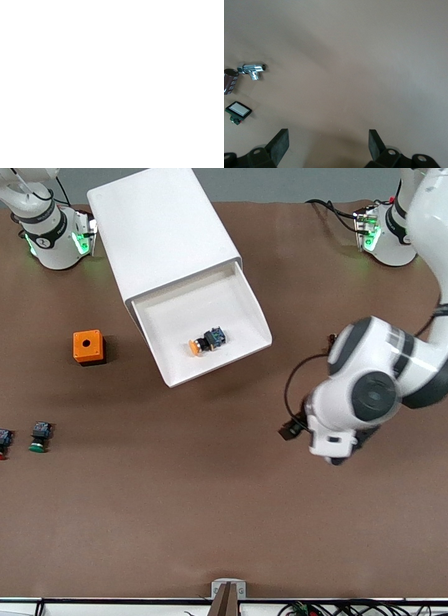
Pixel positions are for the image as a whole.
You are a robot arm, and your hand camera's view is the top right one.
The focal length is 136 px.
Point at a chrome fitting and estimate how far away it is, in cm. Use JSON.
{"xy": [253, 68], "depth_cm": 30.8}
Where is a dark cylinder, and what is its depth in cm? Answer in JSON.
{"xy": [230, 81], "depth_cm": 32.1}
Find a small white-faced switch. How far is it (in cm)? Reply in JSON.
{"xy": [238, 111], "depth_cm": 34.8}
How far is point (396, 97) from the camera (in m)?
0.327
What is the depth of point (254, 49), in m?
0.311
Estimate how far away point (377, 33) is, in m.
0.280
